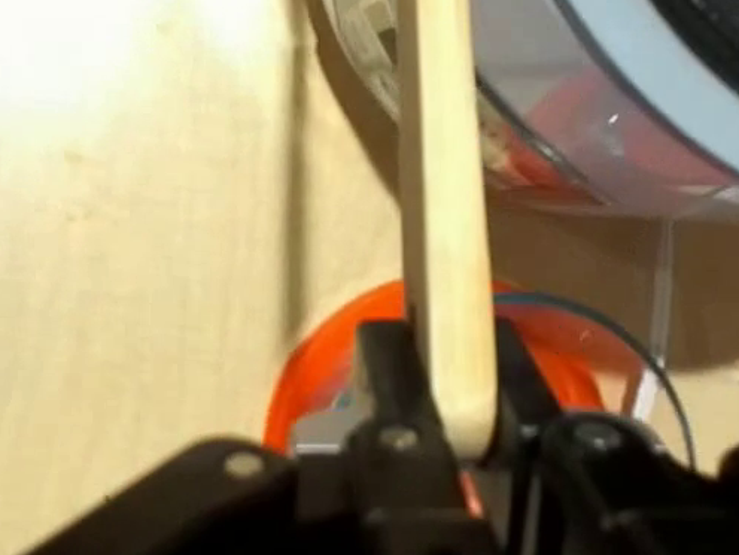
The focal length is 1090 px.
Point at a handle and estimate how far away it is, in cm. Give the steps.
Pixel: (440, 90)
Endpoints: (403, 97), (478, 92)
Size in pixels = √((478 − 403)² + (97 − 92)²) = 75 px
Real size ≈ 1.1 cm
Distance from the camera = focal length × real size ÷ size in pixels = 1090 × 1.1 ÷ 75 = 16.0 cm
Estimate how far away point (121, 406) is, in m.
0.47
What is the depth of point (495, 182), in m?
0.40
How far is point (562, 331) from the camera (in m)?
0.48
